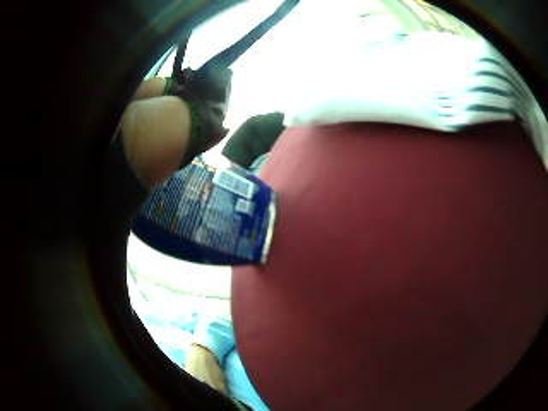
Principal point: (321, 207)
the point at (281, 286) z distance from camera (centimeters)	7.6
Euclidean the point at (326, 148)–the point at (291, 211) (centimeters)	5.6
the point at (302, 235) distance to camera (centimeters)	8.2
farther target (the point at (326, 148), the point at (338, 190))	point at (326, 148)
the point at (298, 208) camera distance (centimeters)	9.3
